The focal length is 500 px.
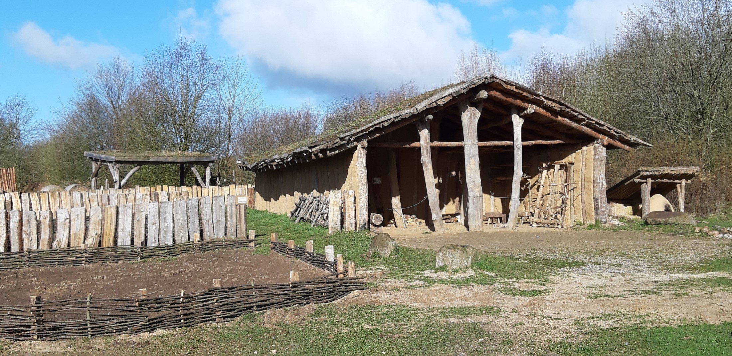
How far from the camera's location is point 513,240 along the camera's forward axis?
42.8 feet

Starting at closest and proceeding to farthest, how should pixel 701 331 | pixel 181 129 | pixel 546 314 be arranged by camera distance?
pixel 701 331 → pixel 546 314 → pixel 181 129

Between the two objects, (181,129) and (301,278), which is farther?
(181,129)

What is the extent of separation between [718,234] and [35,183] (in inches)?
1528

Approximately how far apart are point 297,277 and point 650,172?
12757 mm

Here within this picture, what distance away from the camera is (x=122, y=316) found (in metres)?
5.82

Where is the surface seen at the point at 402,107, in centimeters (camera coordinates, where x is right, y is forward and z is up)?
(106, 1458, 203)

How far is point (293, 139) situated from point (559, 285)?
94.3ft

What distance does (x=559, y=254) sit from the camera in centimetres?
1069

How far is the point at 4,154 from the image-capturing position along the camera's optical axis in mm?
35688

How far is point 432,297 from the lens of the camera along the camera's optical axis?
7.09 metres

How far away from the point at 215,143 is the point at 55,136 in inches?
434

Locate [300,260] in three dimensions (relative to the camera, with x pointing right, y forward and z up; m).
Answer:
(-1.20, 9.21, -1.50)

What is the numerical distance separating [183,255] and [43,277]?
2595 millimetres

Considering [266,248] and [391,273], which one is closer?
[391,273]

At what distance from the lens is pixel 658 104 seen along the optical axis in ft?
68.8

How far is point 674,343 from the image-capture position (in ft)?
16.0

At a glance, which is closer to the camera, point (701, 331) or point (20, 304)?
point (701, 331)

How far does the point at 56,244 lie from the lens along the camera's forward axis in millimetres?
10086

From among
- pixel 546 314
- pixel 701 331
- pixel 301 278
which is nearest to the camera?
pixel 701 331

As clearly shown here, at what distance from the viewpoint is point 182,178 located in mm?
25719

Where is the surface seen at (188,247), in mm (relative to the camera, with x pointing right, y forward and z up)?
(-3765, 10727, -1471)

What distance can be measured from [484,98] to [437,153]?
3.63m
